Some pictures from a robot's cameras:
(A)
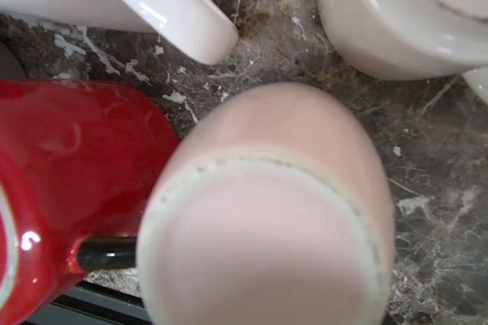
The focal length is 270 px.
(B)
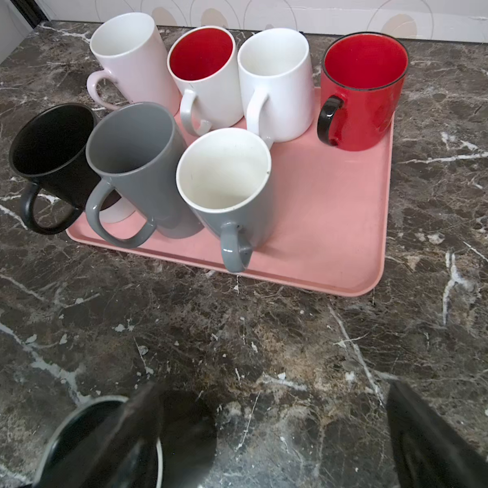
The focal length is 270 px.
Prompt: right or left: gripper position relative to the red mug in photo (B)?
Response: Left

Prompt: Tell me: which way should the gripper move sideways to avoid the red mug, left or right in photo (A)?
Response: Right

